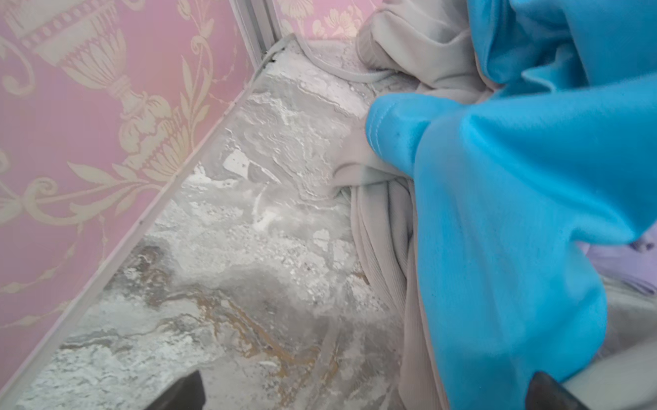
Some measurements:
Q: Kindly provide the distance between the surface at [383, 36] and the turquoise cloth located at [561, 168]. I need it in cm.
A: 21.3 cm
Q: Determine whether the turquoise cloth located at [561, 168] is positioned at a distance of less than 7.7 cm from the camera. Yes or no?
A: no
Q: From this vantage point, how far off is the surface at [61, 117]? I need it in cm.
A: 27.2 cm
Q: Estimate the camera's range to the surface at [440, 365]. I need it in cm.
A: 10.9 cm
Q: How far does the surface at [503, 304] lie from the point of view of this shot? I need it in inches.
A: 3.9 in
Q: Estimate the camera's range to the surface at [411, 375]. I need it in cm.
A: 14.4 cm
